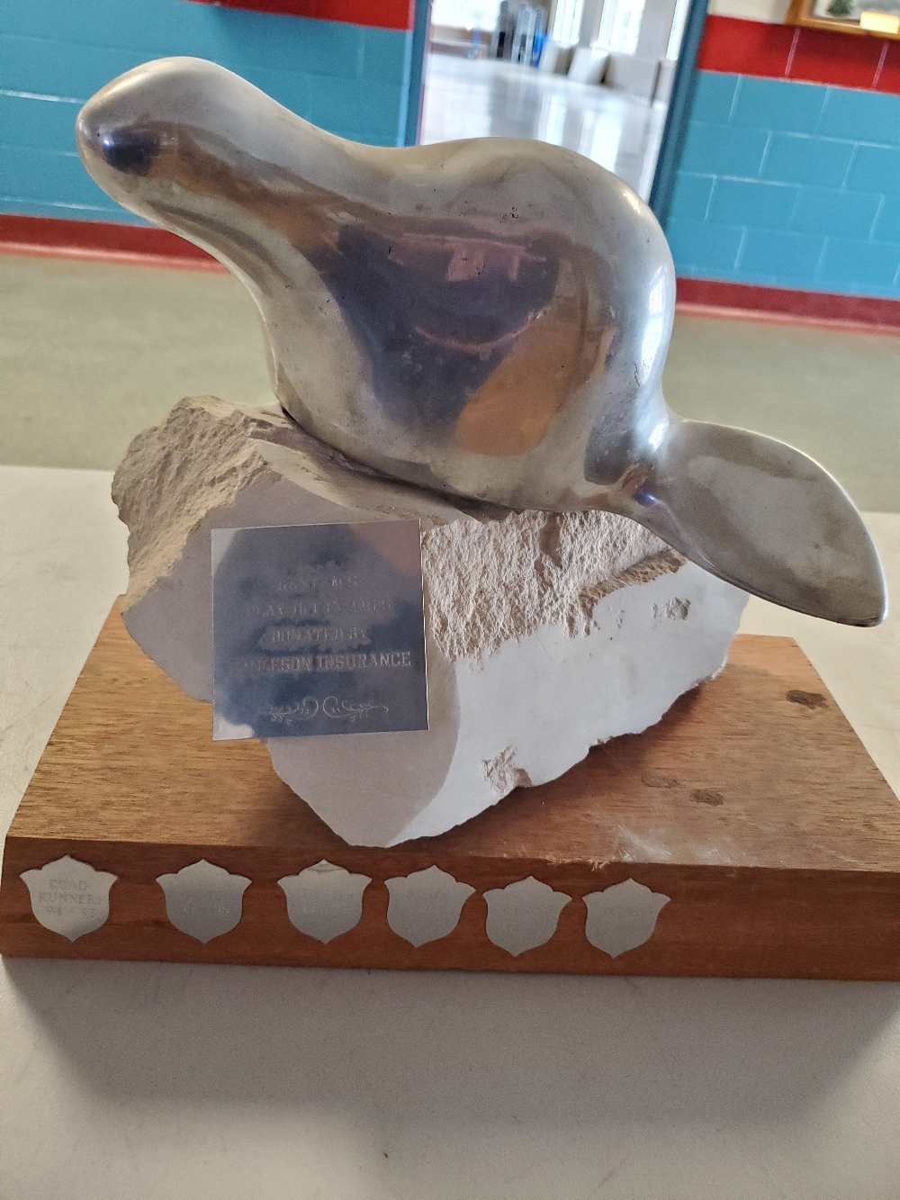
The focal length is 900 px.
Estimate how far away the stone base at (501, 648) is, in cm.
33.6
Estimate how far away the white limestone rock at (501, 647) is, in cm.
33.6
